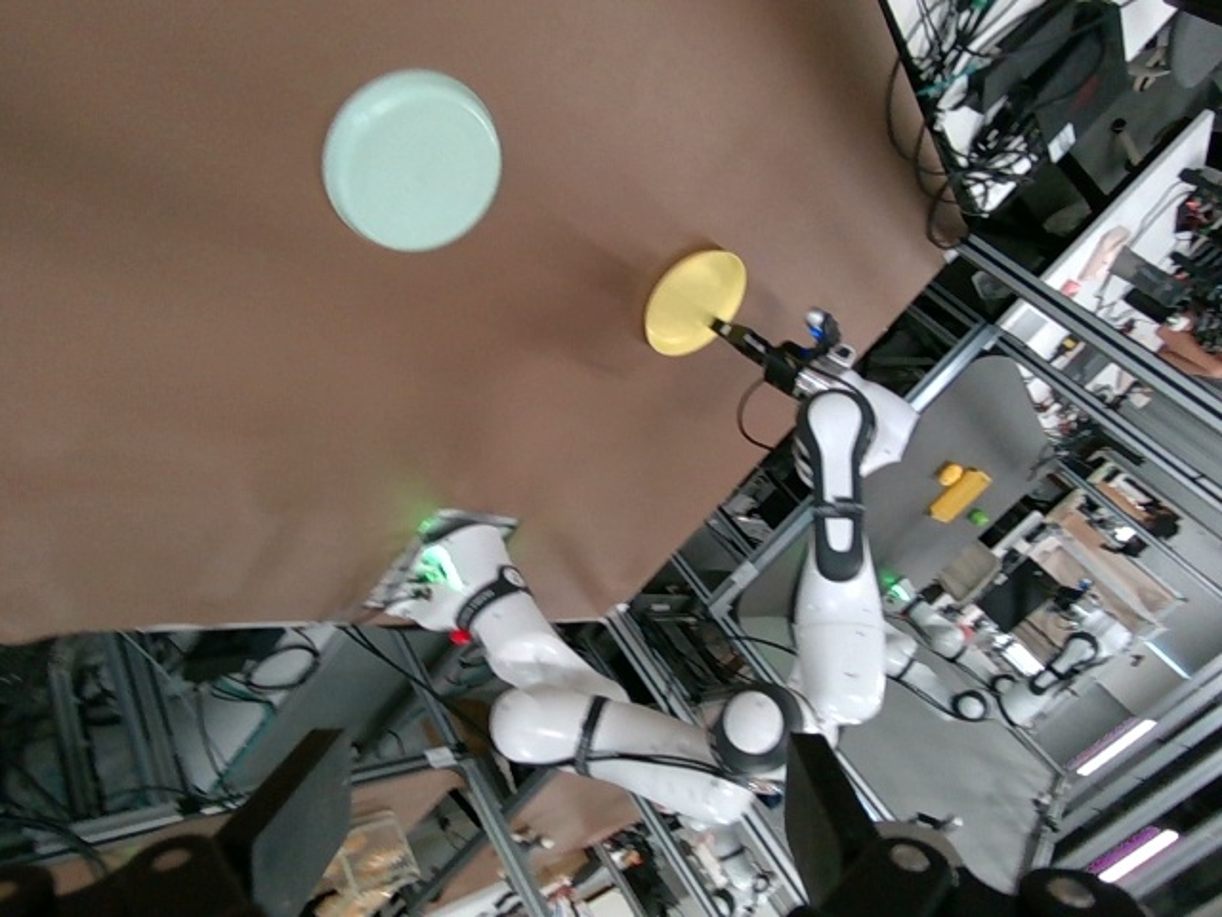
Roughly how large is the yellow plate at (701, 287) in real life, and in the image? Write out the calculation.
Real size: about 18.2 cm
Edges: (652, 347), (734, 256)
Size in pixels = sqrt((734 - 652)^2 + (347 - 256)^2) = 122 px
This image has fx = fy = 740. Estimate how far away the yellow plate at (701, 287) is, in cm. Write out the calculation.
Distance from the camera = focal length * real size / size in pixels = 740 * 18.2 / 122 = 110.4 cm
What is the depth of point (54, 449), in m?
0.725
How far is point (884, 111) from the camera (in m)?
1.095
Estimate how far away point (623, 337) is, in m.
1.111
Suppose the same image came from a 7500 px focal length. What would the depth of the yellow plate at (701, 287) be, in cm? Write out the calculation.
Distance from the camera = focal length * real size / size in pixels = 7500 * 18.2 / 122 = 1118.9 cm
